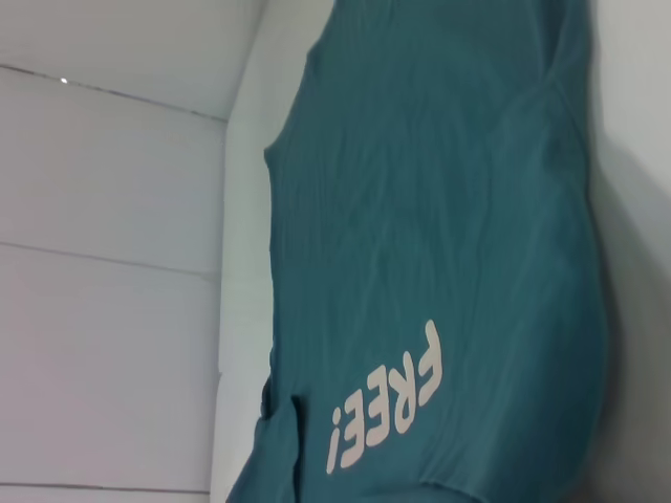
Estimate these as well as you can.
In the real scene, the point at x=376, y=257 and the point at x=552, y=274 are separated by 0.222 metres, point to point.
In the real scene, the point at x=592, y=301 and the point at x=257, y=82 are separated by 0.948 metres, point to point.
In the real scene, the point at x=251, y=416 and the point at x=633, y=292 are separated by 0.615 metres, point to point.
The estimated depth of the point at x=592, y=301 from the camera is 0.259 metres.
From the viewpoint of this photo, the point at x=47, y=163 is 1.181 metres away.
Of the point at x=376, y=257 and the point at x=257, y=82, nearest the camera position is the point at x=376, y=257.
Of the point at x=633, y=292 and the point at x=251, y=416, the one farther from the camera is the point at x=251, y=416.
